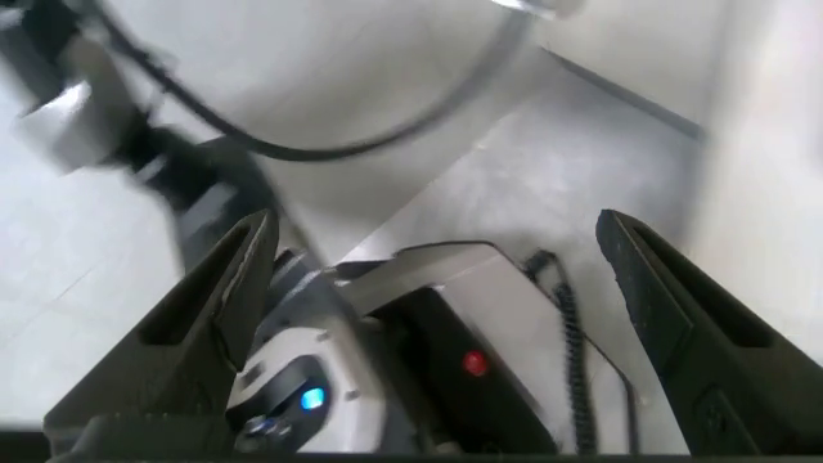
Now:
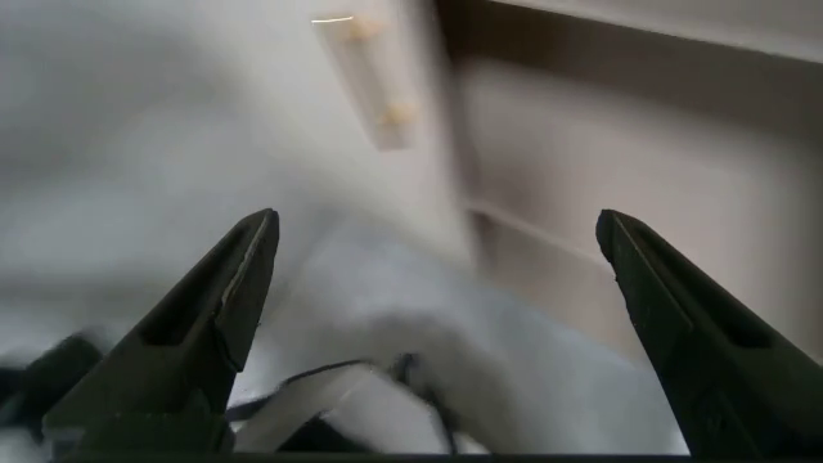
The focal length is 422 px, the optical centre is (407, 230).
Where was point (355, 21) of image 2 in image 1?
out of view
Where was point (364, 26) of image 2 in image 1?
out of view
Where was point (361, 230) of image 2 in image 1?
[546, 113]
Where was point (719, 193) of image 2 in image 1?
out of view
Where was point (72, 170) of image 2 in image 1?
out of view
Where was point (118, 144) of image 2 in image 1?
out of view
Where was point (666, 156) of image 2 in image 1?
out of view
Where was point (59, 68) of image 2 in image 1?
out of view
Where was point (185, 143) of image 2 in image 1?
out of view
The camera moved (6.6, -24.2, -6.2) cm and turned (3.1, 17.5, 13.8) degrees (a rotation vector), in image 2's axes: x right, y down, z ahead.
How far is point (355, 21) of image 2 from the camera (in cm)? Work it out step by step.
Same point in image 1: out of view, so can't triangulate
Depth ≈ 30.7 cm
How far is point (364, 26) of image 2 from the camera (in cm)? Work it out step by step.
Same point in image 1: out of view, so can't triangulate
Depth ≈ 30.9 cm
